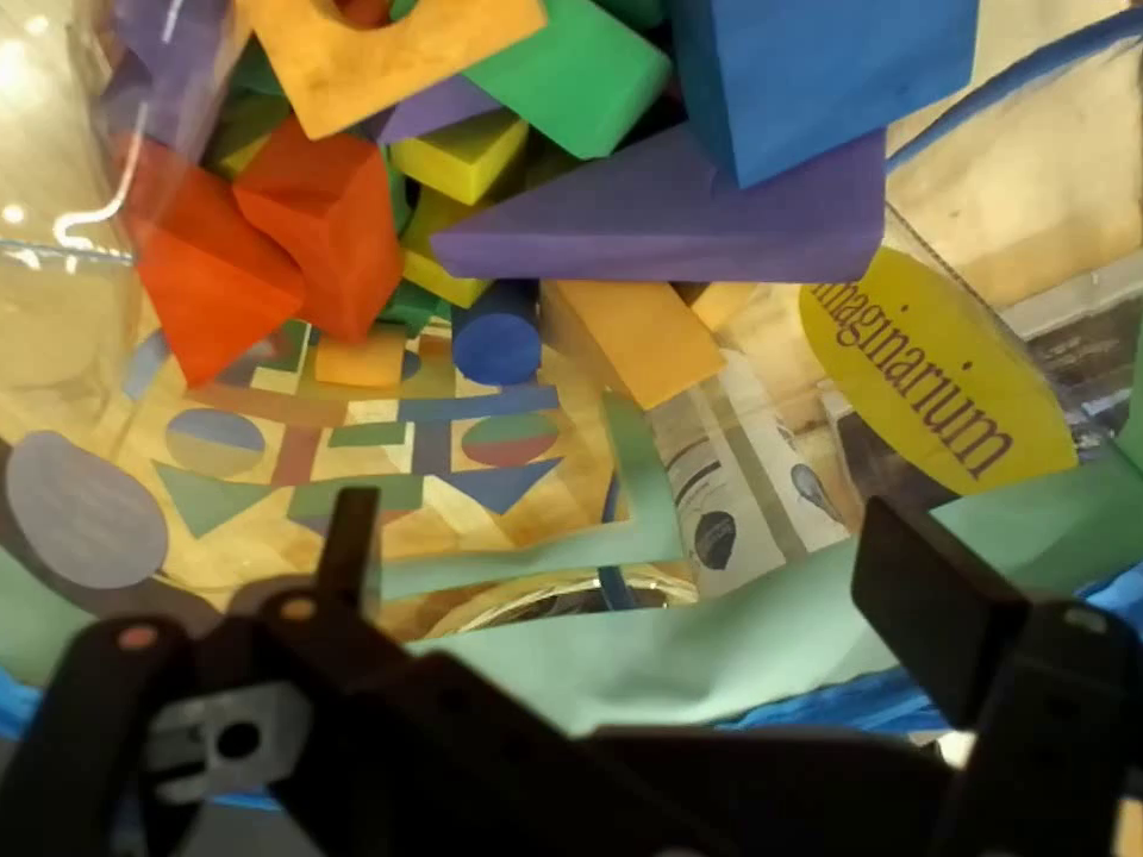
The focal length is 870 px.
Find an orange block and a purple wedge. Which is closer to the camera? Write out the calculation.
Orange block: at (403, 42), depth ≈ 23.9 cm
Purple wedge: at (676, 220), depth ≈ 29.2 cm
Compare the depths: 23.9 < 29.2
Closer: orange block
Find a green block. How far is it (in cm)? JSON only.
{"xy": [587, 76], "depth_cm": 25.1}
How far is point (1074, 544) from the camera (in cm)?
20.6
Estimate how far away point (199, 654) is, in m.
0.111
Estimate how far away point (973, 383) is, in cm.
28.6
